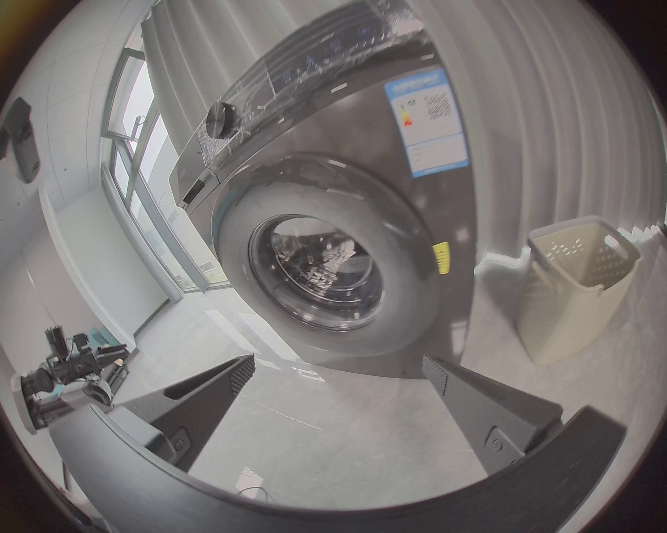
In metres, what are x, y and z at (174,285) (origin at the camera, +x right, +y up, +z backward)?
(-2.910, -0.361, -2.625)

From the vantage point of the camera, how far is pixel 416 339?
375 mm

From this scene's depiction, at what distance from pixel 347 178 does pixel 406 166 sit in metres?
0.076

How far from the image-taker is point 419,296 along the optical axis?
301 mm

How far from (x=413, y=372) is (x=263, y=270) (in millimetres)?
531

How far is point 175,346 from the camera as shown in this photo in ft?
4.355

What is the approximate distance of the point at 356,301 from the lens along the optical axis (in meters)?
0.463

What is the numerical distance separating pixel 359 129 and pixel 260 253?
331mm

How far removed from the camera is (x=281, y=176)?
250mm

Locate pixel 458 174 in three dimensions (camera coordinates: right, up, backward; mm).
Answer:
(142, 105, -167)

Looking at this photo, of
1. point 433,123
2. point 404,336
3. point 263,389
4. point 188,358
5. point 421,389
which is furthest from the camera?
point 188,358

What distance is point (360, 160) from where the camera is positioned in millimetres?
200

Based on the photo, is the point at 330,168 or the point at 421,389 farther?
the point at 421,389

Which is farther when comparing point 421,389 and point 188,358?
point 188,358

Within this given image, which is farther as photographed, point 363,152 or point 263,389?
point 263,389

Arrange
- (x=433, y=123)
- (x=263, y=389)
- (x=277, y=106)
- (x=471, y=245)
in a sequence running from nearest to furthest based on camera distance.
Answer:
(x=433, y=123) < (x=277, y=106) < (x=471, y=245) < (x=263, y=389)

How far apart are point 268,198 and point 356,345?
0.413 meters

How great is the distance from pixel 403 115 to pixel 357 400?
2.397ft

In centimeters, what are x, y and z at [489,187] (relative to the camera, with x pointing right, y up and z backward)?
(67.3, 33.8, -59.0)

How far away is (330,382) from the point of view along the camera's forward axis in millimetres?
624

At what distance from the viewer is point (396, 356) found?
0.448 metres

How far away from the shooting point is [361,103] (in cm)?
15.5

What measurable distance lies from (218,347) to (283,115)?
139.9 cm
